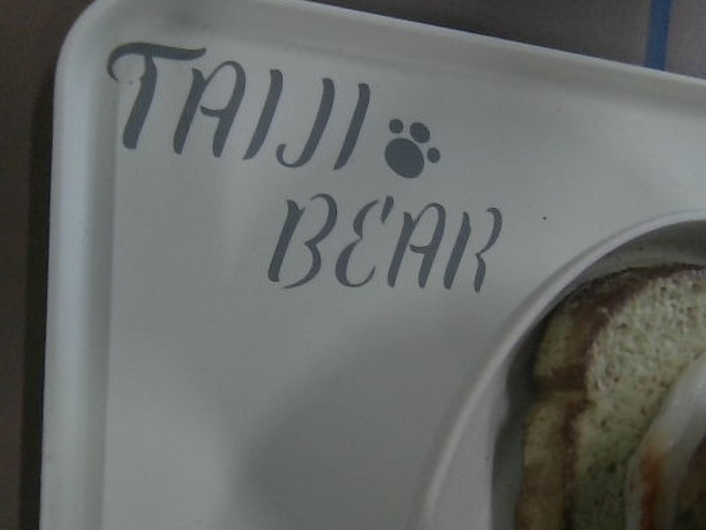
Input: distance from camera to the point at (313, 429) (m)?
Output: 0.196 m
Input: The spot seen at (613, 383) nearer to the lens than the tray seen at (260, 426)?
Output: yes
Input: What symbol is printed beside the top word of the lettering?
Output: A grey paw print
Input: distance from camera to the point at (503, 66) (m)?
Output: 0.214 m
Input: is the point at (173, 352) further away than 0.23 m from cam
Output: no
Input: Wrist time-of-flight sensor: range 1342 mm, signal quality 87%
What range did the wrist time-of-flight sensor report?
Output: 1342 mm
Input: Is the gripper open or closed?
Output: No gripper is visible in this photo, so I can't tell whether it is open or closed.
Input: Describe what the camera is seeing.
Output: A white tray with rounded corners and raised edges fills most of the view, with grey printed text reading "TAIJI BEAR". At the lower right, part of a round white dish holds something that looks like bread with a brown crust. The lighting is rather dim.
